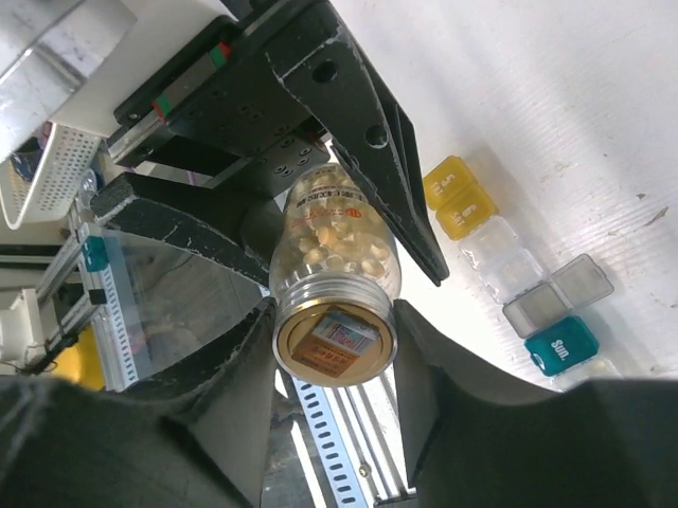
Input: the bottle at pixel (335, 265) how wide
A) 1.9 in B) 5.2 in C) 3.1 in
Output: A
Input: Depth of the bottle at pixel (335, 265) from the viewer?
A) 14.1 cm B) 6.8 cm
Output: A
